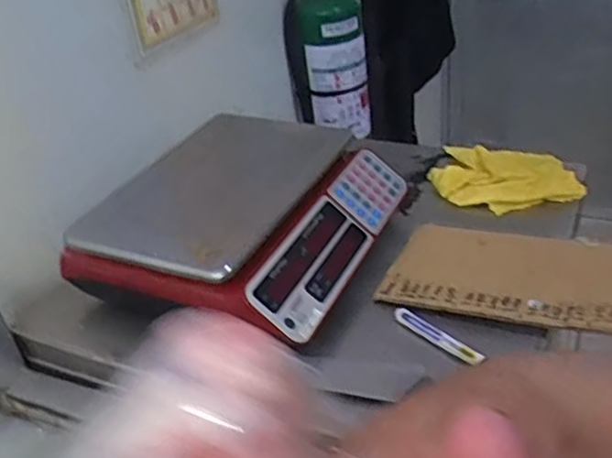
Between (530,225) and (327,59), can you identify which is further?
(327,59)

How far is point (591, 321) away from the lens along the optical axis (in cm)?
66.7

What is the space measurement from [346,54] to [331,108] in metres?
0.124

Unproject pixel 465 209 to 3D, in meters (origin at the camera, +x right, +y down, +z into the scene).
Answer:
(0.226, -0.028, 0.920)

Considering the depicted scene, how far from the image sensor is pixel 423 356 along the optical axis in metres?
0.689

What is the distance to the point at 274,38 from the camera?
1.316 meters

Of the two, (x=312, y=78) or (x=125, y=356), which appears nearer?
(x=125, y=356)

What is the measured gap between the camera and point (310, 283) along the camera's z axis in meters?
0.716

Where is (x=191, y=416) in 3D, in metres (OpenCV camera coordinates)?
(-0.026, 0.043, 0.150)

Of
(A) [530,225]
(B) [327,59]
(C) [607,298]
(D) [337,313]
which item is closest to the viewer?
(D) [337,313]

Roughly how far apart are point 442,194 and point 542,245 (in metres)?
0.174

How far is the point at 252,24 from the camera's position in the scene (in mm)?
1304

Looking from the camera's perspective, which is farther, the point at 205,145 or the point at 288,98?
the point at 288,98

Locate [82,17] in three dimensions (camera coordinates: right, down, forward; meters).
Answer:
(-0.292, -0.276, 0.851)

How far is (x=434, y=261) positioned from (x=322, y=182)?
0.635 ft

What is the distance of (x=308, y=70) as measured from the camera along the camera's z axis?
1342 millimetres

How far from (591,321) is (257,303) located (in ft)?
1.123

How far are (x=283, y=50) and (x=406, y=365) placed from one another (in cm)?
83.4

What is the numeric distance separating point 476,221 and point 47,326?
0.582 meters

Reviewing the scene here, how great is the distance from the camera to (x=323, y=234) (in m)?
0.767

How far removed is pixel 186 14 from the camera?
1027 mm

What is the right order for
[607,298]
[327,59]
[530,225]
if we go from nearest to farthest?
1. [607,298]
2. [530,225]
3. [327,59]

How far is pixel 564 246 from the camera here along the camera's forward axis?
80.4cm
